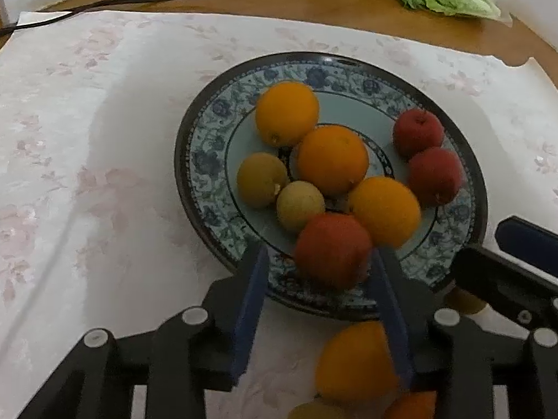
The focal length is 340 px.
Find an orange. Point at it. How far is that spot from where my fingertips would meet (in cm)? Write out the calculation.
Where the fingertips would meet: at (316, 254), depth ≈ 13.1 cm
Orange: at (286, 110), depth ≈ 17.0 cm
Ahead = object depth − fingertip depth = 17.0 − 13.1 = 3.9 cm
Right of the fingertips ≈ -1.5 cm
Down from the fingertips ≈ -6.3 cm
Distance = √(ahead² + right² + down²) = √(3.9² + (-1.5)² + (-6.3)²) = 7.6 cm
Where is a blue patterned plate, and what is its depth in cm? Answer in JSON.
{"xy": [363, 97], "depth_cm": 23.0}
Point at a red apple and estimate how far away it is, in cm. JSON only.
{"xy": [418, 130], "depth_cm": 18.6}
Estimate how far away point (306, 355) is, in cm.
12.9
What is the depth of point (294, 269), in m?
0.145
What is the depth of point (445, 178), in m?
0.167
